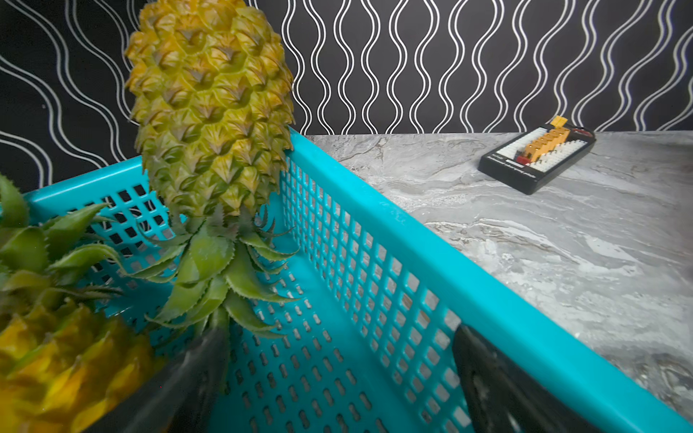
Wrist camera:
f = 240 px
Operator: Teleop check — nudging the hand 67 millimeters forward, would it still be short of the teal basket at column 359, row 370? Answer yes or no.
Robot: no
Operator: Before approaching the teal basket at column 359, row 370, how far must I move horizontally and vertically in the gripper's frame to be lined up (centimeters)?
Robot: right 1.2 centimeters, down 7.8 centimeters
